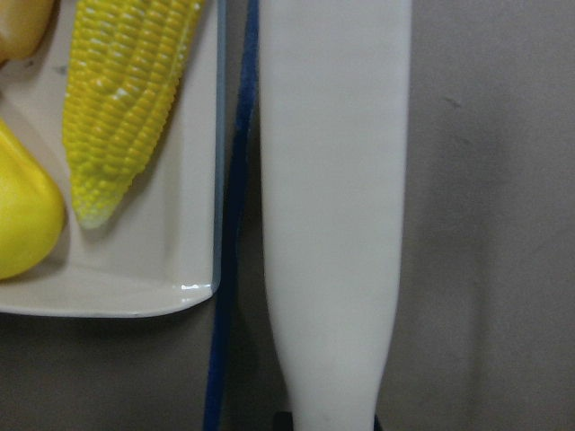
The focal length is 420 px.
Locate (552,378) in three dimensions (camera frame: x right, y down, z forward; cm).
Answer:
(13.4, 8.4, 21.0)

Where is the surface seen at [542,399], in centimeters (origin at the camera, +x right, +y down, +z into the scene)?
(12.9, 9.5, 21.1)

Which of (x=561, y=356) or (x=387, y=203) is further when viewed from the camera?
(x=561, y=356)

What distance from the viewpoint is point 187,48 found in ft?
0.612

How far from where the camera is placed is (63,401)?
243 millimetres

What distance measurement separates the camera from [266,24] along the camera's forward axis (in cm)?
10.3

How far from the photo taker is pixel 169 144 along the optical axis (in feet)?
0.736

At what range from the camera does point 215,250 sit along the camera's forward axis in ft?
0.747

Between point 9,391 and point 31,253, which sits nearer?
point 31,253

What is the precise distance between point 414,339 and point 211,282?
113 millimetres

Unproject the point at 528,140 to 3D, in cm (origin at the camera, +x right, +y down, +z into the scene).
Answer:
(12.0, -3.7, 20.7)

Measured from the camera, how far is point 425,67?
212 mm

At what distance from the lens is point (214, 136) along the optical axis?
225 mm

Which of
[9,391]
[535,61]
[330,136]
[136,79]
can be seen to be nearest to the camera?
[330,136]

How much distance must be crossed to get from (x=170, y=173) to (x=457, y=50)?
162 mm

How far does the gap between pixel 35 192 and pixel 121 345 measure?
0.328ft

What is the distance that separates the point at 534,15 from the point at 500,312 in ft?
0.490

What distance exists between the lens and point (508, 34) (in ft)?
0.675

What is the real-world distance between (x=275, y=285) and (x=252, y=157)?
12.4 centimetres

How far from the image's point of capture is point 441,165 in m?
0.213

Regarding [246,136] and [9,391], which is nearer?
[246,136]

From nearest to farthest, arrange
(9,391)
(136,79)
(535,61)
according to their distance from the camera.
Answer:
(136,79) < (535,61) < (9,391)

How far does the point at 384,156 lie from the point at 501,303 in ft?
0.487
